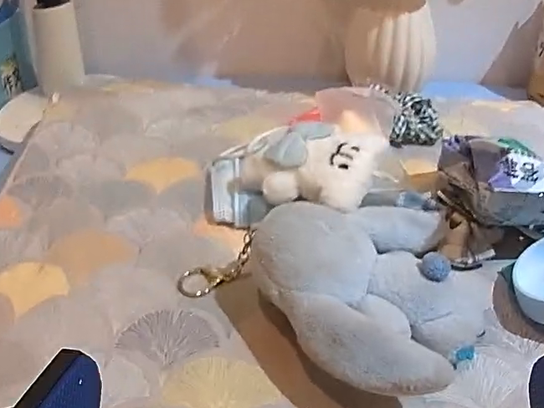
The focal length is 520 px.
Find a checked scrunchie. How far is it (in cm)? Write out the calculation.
Location: (414, 120)
Edges: (416, 94), (416, 145)
Apparent size = 145 - 94 = 51 px
Physical size ≈ 4.4 cm
Distance from the camera = focal length * physical size / apparent size = 520 * 4.4 / 51 = 44.9 cm
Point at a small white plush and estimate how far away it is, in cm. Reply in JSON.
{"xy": [326, 166], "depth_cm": 31.8}
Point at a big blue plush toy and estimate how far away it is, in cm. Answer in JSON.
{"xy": [351, 292], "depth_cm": 24.4}
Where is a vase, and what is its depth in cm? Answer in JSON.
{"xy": [389, 41], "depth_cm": 45.4}
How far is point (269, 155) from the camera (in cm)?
32.6
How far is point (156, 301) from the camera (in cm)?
28.2
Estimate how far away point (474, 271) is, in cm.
31.1
